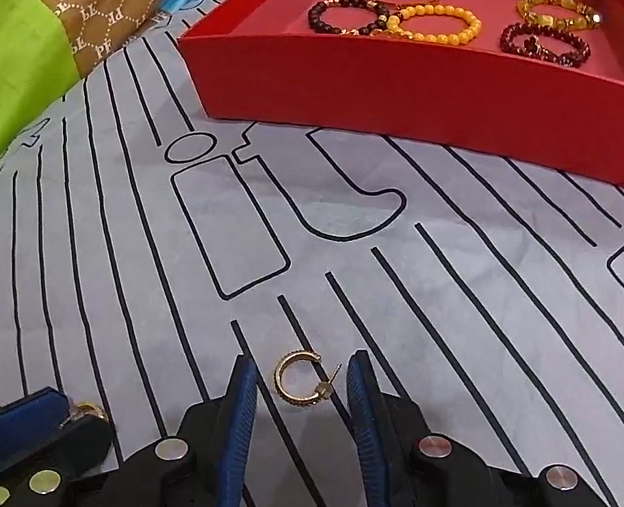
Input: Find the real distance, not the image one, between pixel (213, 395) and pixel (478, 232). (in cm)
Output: I'd say 10.8cm.
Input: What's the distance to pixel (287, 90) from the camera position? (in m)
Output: 0.179m.
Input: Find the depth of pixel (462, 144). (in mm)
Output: I'd say 169mm.
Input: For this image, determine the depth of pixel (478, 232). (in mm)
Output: It's 147mm away.
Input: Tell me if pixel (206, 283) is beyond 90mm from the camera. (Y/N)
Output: Y
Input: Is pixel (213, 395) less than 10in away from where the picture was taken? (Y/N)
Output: Y
